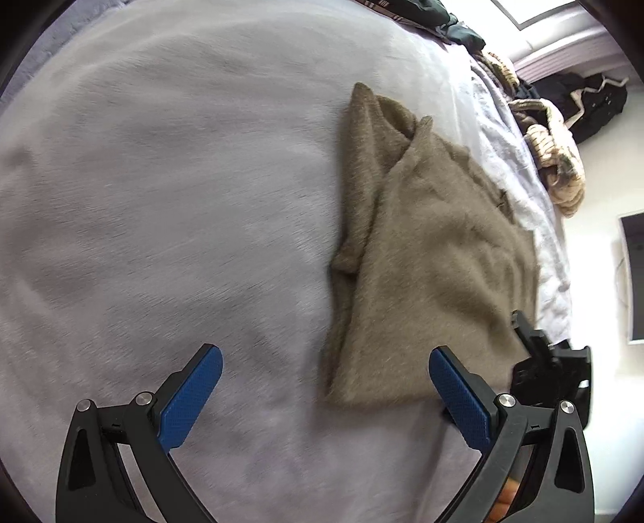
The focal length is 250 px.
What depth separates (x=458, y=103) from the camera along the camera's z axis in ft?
1.029

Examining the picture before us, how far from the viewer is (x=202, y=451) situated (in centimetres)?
11.0

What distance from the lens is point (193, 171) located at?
0.130 meters

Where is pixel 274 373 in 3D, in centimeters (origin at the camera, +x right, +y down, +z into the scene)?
(-3.0, 6.1, 14.0)

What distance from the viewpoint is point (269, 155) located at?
15.3 centimetres

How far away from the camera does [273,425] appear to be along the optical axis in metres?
0.135

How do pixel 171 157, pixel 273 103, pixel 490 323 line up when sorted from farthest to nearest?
pixel 490 323, pixel 273 103, pixel 171 157

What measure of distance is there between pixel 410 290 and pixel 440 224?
0.276ft

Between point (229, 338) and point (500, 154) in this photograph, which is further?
point (500, 154)

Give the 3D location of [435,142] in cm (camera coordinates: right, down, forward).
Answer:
(13.4, -15.6, 24.3)

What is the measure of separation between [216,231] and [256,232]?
0.96 inches

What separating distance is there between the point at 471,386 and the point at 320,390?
0.344 feet

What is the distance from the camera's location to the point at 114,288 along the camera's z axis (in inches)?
4.06

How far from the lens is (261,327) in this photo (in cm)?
14.0

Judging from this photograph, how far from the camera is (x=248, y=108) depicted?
5.84 inches

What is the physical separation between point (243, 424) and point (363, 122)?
24.4 cm

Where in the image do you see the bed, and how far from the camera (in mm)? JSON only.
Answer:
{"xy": [169, 193], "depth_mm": 122}

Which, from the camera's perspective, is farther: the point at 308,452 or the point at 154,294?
the point at 308,452
